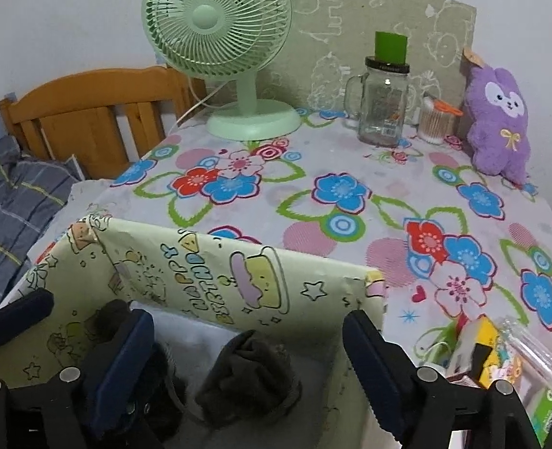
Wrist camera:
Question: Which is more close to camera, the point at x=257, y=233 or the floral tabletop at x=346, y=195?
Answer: The point at x=257, y=233

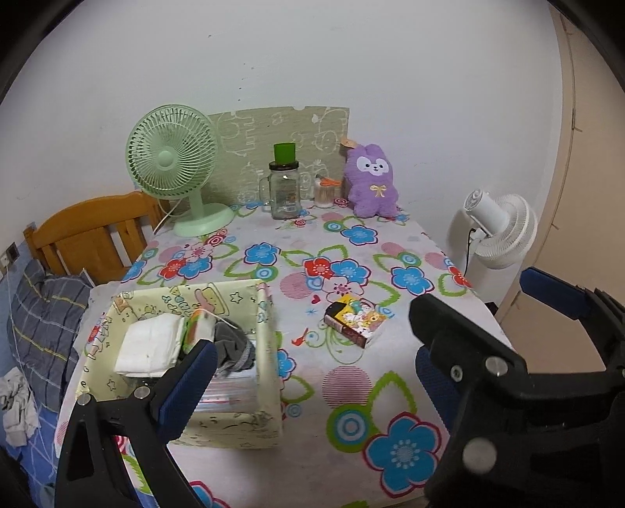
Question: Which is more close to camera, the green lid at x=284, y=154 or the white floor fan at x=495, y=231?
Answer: The green lid

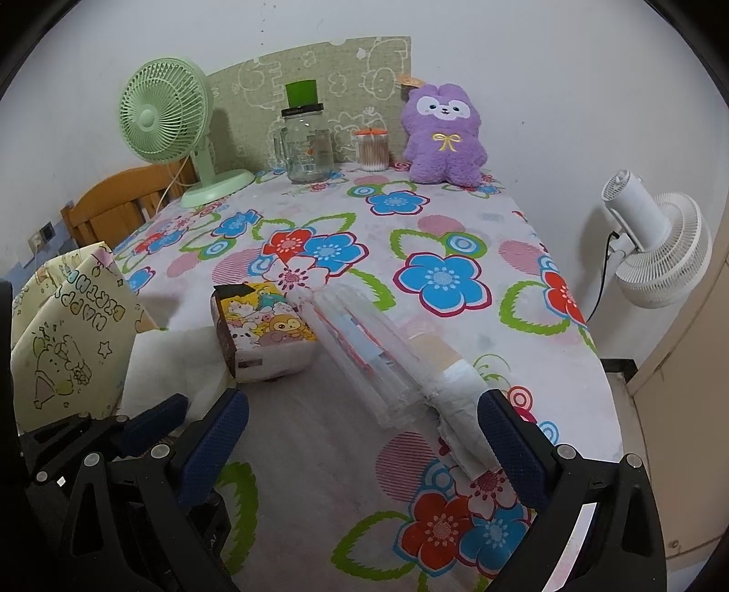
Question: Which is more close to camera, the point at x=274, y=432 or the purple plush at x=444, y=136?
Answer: The point at x=274, y=432

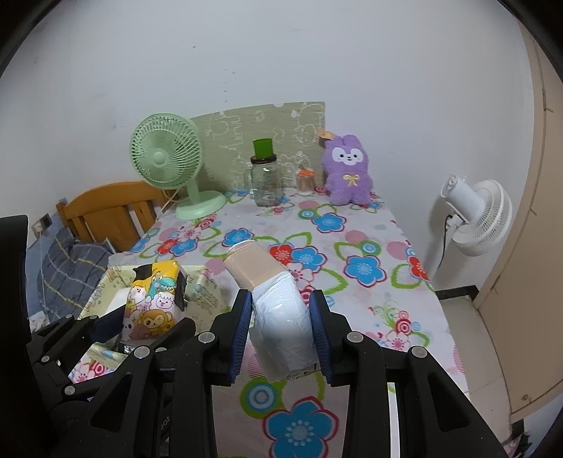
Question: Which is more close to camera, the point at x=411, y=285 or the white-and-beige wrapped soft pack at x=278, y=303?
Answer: The white-and-beige wrapped soft pack at x=278, y=303

